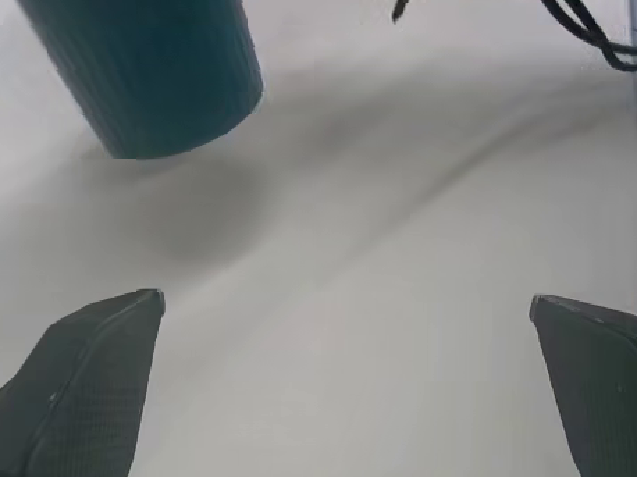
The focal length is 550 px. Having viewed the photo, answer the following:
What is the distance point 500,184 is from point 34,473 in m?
0.280

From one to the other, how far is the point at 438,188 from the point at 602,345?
21.9 centimetres

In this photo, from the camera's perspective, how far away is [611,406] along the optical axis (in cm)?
7.6

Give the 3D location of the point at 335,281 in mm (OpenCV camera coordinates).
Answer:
(8, 20, 258)

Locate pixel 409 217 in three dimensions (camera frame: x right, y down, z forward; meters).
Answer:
(0.046, -0.010, 0.282)

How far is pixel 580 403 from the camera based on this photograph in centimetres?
8.4

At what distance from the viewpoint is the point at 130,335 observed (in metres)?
0.084

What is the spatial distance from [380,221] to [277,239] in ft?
0.174

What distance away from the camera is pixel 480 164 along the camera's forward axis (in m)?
0.304

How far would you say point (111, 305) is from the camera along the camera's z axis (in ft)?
0.286

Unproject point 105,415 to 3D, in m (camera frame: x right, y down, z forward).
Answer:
(-0.029, 0.024, 0.072)

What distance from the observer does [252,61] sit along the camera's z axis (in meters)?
0.224

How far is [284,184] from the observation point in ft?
0.943

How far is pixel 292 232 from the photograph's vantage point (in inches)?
10.70

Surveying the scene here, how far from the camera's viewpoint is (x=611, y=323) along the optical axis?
80 millimetres

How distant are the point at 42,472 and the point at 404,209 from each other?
0.243m
